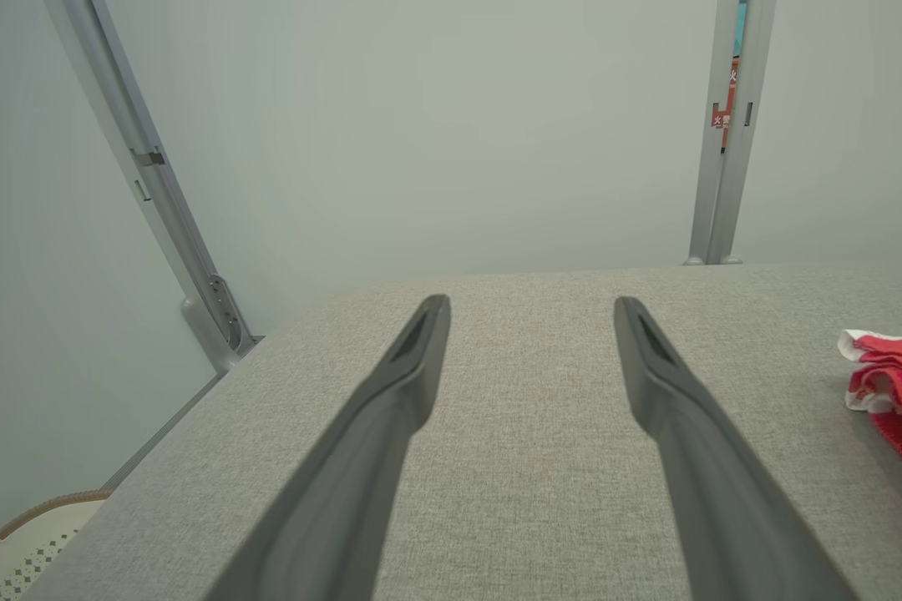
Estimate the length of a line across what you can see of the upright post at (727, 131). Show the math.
Actual size ≈ 8.0 cm
Edges: (704, 129), (753, 135)
Size in the image = √((753 - 704)² + (135 - 129)²) = 49 px
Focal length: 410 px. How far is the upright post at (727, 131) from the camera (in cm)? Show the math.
Distance = focal length × actual size / size in the image = 410 × 8.0 / 49 = 66.9 cm
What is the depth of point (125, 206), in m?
0.63
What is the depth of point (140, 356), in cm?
65.5
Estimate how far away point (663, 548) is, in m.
0.19
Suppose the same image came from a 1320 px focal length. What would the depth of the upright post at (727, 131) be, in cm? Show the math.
Distance = focal length × actual size / size in the image = 1320 × 8.0 / 49 = 215.5 cm
